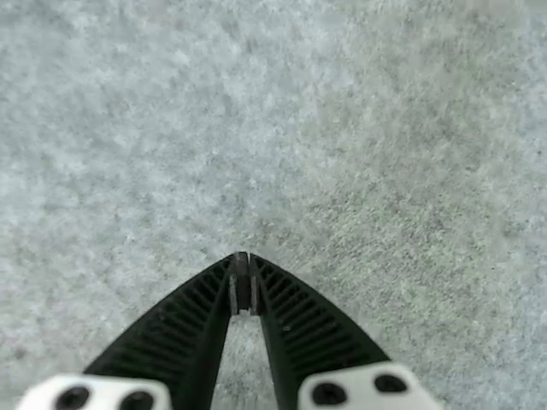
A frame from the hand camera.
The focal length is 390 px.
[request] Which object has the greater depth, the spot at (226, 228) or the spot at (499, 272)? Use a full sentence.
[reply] Seen from the camera, of the spot at (226, 228) and the spot at (499, 272) the further one is the spot at (499, 272).
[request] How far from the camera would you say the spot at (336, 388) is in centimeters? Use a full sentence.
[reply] The estimated depth of the spot at (336, 388) from the camera is 7.5 cm.
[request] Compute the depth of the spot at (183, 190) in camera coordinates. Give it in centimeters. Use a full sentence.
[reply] The distance from the camera to the spot at (183, 190) comes out to 13.2 cm.
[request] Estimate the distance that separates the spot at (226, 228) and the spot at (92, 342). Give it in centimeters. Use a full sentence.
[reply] Going straight from the spot at (226, 228) to the spot at (92, 342) covers 6.0 cm.
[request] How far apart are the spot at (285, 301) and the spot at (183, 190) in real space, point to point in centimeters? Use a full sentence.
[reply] Going straight from the spot at (285, 301) to the spot at (183, 190) covers 5.3 cm.
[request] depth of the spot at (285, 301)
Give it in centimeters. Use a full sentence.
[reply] Relative to the camera, the spot at (285, 301) sits at a depth of 10.5 cm.
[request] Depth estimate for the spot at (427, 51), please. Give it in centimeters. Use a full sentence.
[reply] The camera sees the spot at (427, 51) at a depth of 14.0 cm.
